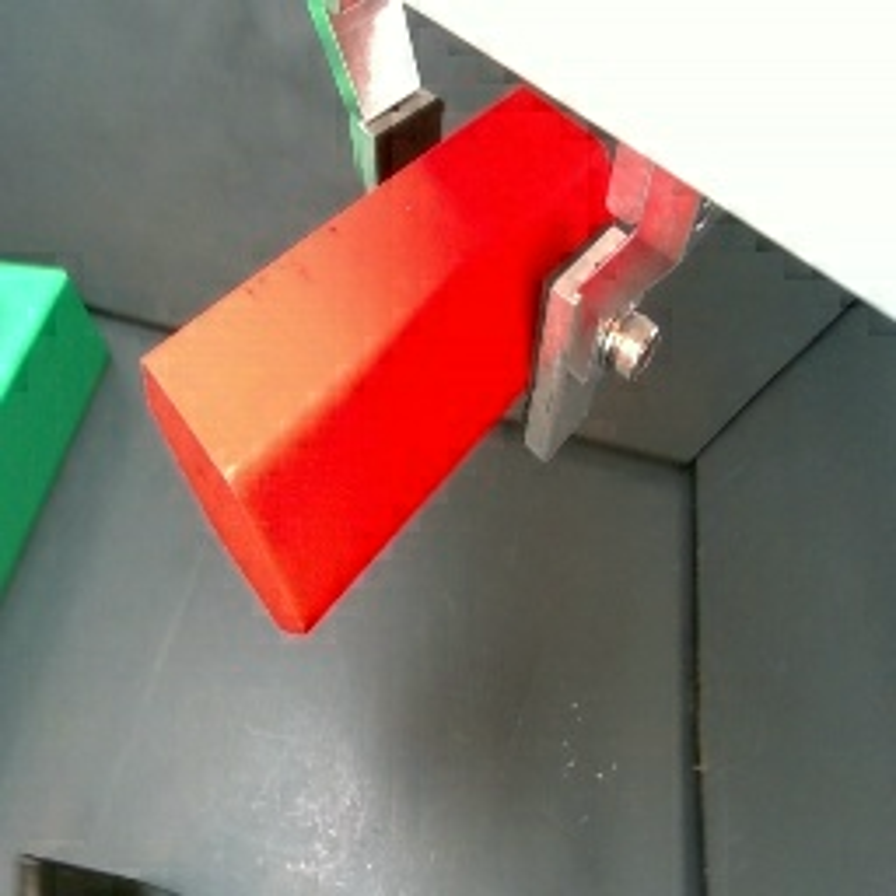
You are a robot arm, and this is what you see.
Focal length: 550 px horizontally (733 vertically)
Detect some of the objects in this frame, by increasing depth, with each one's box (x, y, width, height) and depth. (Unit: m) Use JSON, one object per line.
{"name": "black plastic part", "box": [368, 91, 76, 91], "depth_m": 0.144}
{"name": "green block", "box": [0, 262, 108, 330], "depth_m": 0.297}

